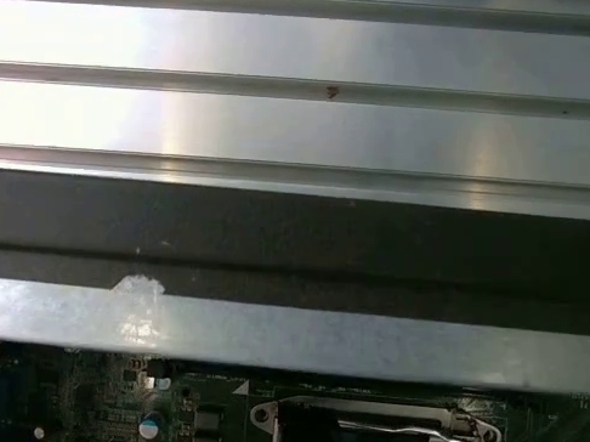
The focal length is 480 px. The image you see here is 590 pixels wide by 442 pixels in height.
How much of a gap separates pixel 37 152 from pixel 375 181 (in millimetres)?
163

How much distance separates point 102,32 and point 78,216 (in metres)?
0.209

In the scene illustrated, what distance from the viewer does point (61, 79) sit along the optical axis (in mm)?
227

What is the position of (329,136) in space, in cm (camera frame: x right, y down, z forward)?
(1.6, -4.0, 23.3)

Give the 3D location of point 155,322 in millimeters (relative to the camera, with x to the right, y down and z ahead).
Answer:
(-15, 11, 51)

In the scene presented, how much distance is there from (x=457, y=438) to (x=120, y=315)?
0.600 ft

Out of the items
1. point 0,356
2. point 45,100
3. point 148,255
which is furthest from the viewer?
point 45,100

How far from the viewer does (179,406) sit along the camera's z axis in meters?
0.197

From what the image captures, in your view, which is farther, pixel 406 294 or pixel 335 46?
pixel 335 46

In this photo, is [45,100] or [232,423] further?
[45,100]

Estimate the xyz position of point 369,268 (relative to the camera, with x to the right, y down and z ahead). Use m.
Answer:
(0.008, 0.005, 0.050)

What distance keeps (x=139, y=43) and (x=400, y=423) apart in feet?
0.679

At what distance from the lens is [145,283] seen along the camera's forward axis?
0.051m

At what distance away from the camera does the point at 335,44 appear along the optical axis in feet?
0.769

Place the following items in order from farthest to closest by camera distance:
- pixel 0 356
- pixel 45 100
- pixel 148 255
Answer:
pixel 45 100 → pixel 0 356 → pixel 148 255

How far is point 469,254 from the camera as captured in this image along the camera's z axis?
50 mm

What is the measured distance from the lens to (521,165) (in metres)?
0.232

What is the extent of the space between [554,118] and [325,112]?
0.108 meters

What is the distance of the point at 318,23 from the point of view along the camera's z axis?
0.234 m

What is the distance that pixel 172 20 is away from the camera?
231 millimetres

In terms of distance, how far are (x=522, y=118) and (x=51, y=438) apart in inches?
10.13

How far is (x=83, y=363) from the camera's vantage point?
198 millimetres

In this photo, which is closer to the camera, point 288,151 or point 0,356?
point 0,356
